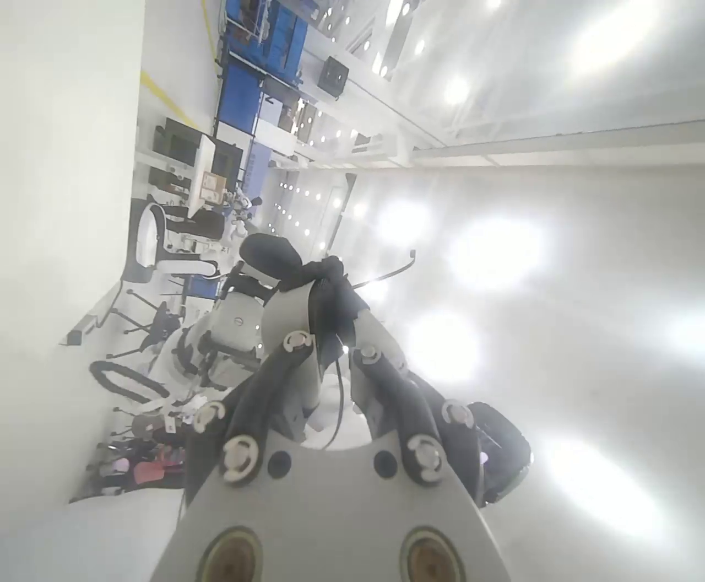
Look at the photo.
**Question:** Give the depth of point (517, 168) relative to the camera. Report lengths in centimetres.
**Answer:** Maybe 367.8cm.

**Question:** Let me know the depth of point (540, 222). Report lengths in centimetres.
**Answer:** It's roughly 333.9cm from the lens.

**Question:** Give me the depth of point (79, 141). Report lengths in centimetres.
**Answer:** 35.0cm from the camera.

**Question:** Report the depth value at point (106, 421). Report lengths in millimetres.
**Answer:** It's 2988mm away.

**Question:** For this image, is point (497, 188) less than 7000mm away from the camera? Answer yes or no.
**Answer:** Yes.

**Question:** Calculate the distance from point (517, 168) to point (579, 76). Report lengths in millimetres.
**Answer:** Roughly 1091mm.

